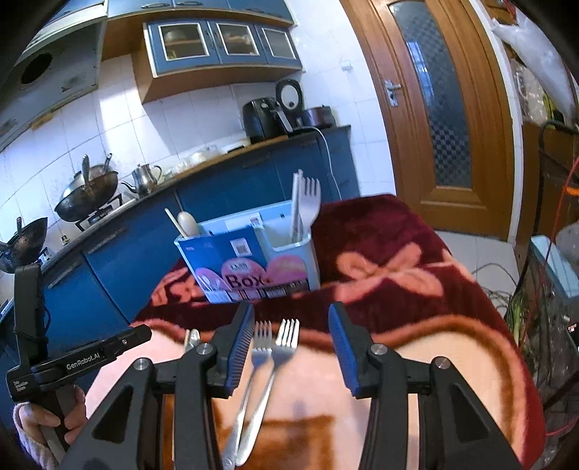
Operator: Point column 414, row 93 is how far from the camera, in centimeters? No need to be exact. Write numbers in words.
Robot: ninety centimetres
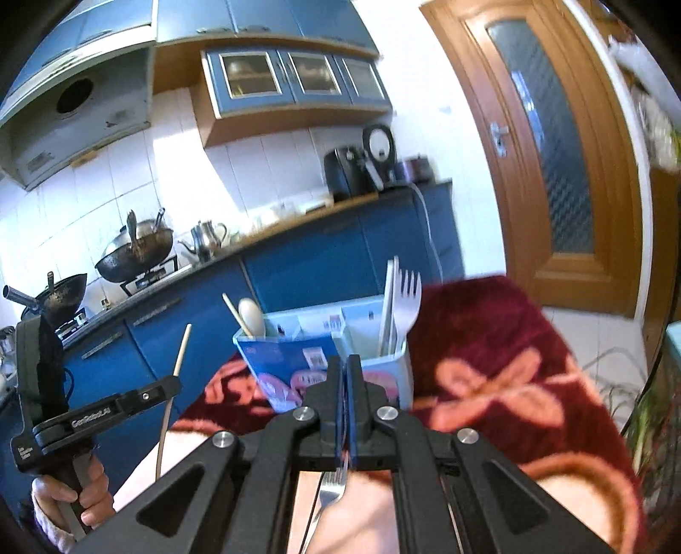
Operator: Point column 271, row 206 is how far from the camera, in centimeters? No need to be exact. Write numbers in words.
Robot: one hundred twenty-four centimetres
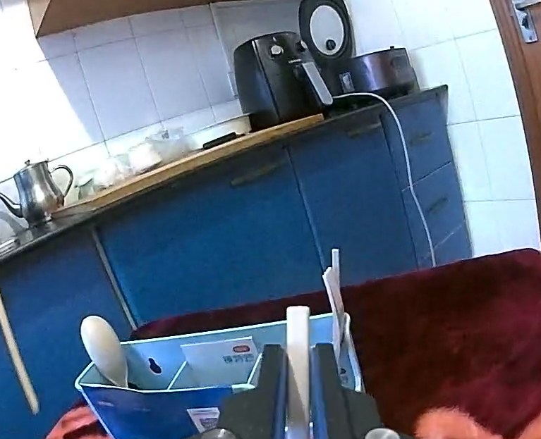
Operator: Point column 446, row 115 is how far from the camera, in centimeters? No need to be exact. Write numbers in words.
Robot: one hundred forty-three centimetres
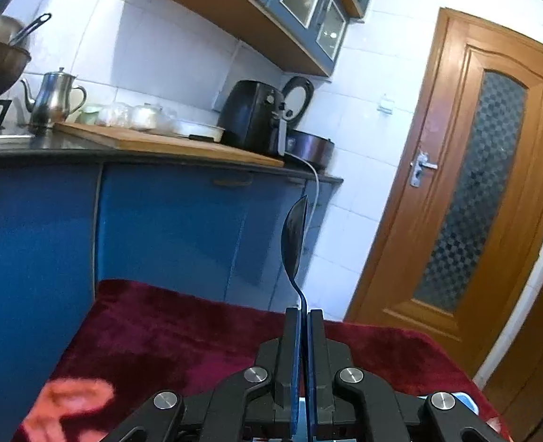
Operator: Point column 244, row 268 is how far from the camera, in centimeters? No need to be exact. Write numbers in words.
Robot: ninety-seven centimetres
